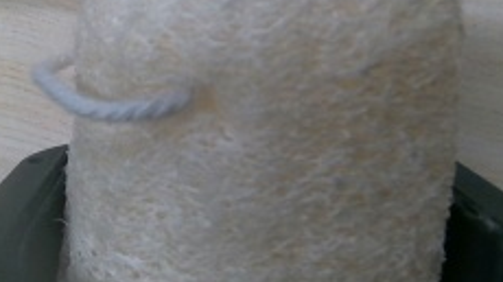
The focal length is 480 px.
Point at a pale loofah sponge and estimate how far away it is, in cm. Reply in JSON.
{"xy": [259, 202], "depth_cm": 6.1}
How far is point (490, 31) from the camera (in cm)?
10.3
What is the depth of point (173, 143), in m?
0.061
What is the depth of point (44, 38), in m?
0.130
